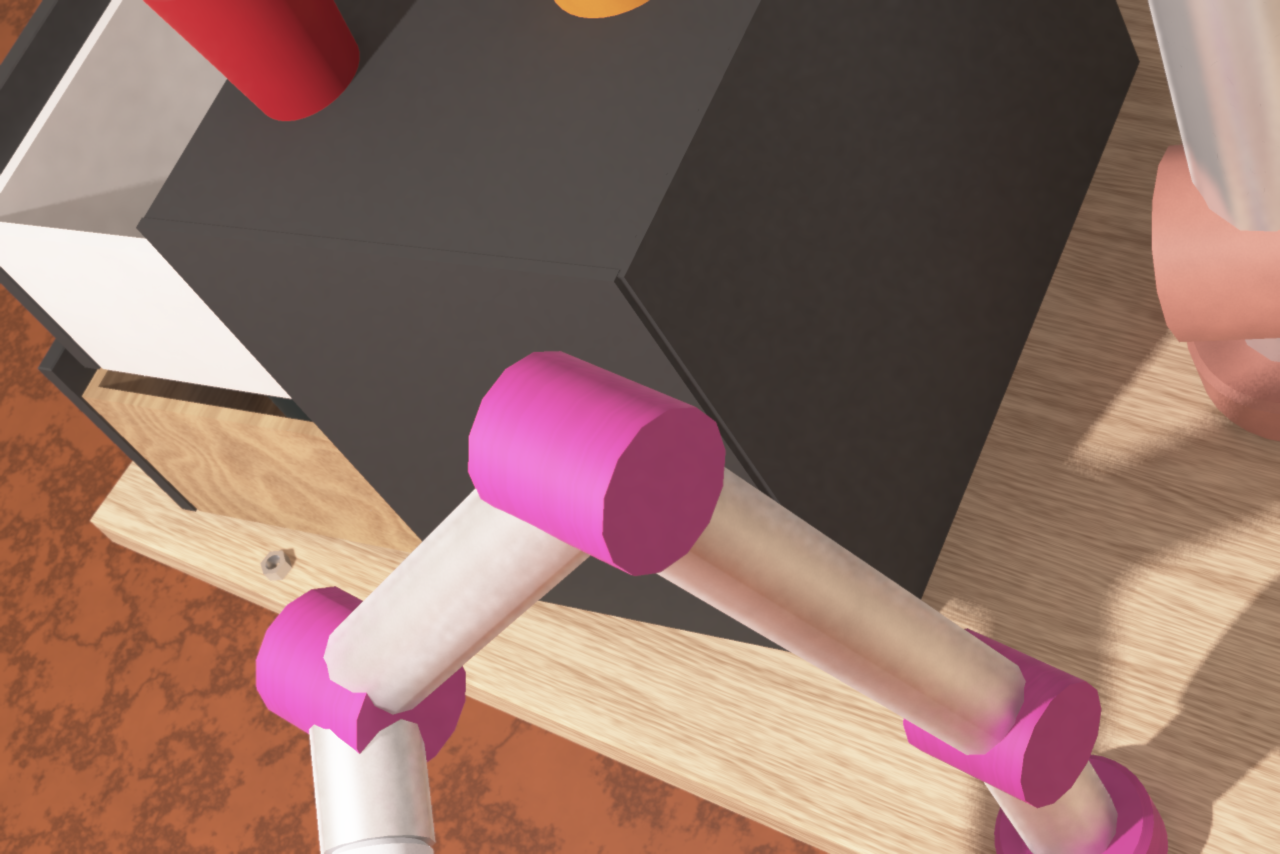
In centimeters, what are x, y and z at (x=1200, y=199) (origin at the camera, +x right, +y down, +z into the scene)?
(27.2, -11.0, 119.4)

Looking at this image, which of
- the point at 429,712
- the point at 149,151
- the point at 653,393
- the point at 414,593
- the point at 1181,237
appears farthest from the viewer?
the point at 149,151

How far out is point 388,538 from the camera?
145.8cm

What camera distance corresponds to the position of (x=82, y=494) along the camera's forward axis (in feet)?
9.343

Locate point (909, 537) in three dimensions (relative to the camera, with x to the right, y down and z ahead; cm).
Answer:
(14.1, 5.8, 128.2)

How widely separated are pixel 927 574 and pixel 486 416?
0.536 meters

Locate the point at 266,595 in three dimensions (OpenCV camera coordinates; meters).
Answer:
(-0.229, 0.103, 1.504)

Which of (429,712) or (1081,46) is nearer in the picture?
(429,712)

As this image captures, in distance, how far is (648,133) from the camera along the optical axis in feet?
3.534

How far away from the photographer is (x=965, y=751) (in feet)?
3.443

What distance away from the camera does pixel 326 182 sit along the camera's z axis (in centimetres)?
115.0

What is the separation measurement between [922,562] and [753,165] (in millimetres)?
285

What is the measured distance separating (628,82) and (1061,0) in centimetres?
35.4

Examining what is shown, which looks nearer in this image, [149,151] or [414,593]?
[414,593]

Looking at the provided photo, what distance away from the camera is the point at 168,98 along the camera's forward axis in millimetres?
1414

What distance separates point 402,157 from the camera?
1.137 meters

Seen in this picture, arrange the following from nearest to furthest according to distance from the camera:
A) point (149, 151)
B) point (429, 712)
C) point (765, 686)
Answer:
point (429, 712), point (765, 686), point (149, 151)

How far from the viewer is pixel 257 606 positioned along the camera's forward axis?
8.632 ft

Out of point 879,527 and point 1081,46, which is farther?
point 1081,46

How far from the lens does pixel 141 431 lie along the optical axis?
1475 mm

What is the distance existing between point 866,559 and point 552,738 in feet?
3.825

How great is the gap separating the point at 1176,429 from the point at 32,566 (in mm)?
1813

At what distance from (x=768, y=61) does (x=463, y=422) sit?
0.823 feet
